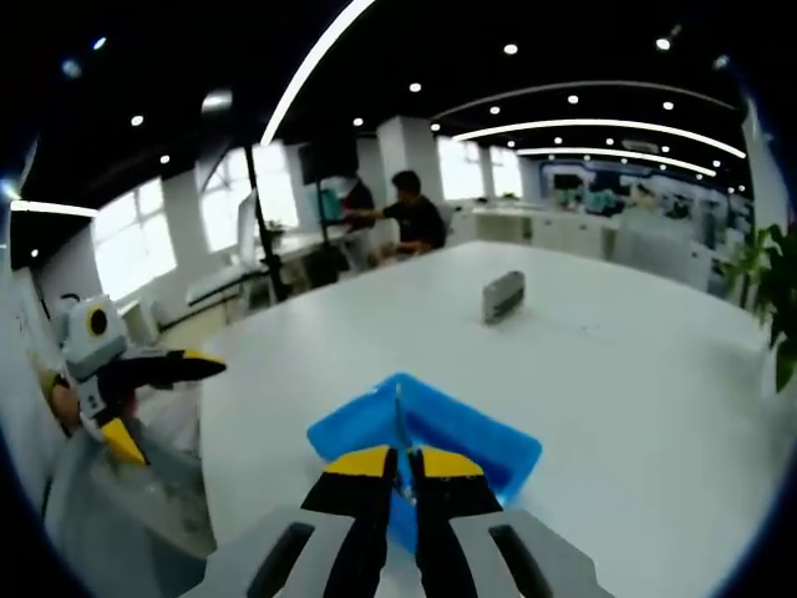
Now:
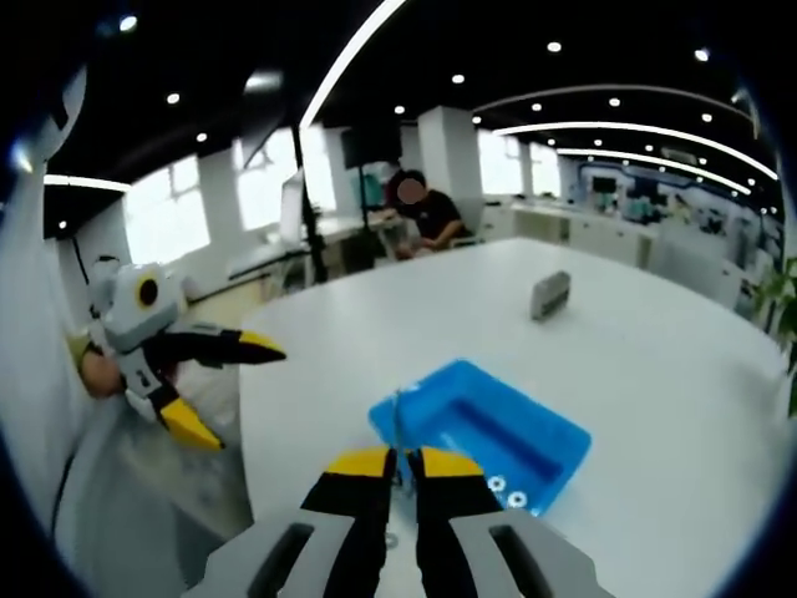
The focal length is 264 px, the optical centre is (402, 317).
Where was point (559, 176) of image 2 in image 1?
[520, 176]
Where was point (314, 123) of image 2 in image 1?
[274, 140]
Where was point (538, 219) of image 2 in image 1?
[499, 221]
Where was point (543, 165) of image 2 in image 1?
[504, 167]
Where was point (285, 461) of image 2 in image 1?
[242, 481]
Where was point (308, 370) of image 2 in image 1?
[262, 391]
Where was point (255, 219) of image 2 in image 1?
[219, 241]
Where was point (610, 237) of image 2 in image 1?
[573, 231]
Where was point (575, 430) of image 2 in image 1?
[522, 438]
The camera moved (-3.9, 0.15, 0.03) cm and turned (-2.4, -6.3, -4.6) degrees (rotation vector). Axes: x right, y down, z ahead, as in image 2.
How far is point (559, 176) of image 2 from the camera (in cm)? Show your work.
In image 1: (520, 176)
Lens distortion: too large to triangulate
Depth: about 504.1 cm
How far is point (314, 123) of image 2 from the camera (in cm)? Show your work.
In image 1: (274, 140)
Lens distortion: too large to triangulate
Depth: about 313.5 cm
